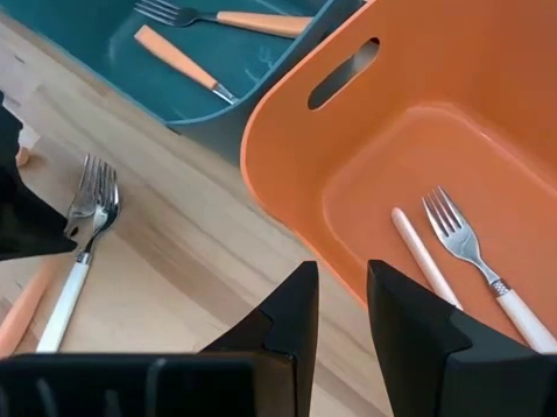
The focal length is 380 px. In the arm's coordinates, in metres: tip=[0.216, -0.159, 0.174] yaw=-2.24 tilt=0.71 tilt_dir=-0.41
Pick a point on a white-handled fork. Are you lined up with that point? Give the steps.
White-handled fork: pixel (477, 260)
Where the gripper would land if it went straight down: (376, 311)
Error right in the picture ≈ 0.073 m
Error up in the picture ≈ 0.033 m
Picture right, in the arm's axes = (cos(yaw), sin(yaw)) = (cos(-2.24), sin(-2.24)) = (-0.620, -0.784)
Picture up, in the arm's axes = (-sin(yaw), cos(yaw)) = (0.784, -0.620)
Move = error right × picture right + error up × picture up = 0.073 × (-0.620, -0.784) + 0.033 × (0.784, -0.620) = (-0.019, -0.078) m
Target = tip + move = (0.216, -0.159) + (-0.019, -0.078) = (0.197, -0.237) m
Length of the move = √((-0.019)² + (-0.078)²) = 0.080 m
Lined up (within 0.02 m)? 0.080 ≥ 0.02, so no
